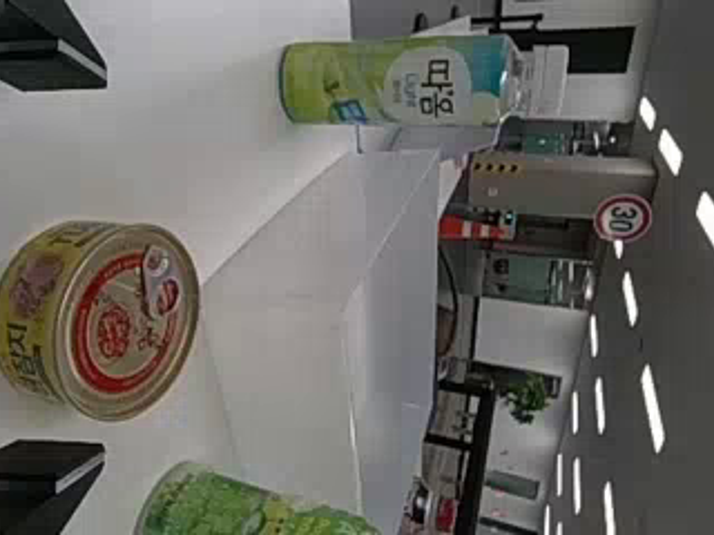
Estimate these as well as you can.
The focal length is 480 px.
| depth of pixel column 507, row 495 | 842 cm |
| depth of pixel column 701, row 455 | 416 cm |
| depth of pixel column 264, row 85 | 31 cm |
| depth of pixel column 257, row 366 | 28 cm |
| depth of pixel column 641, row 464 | 533 cm |
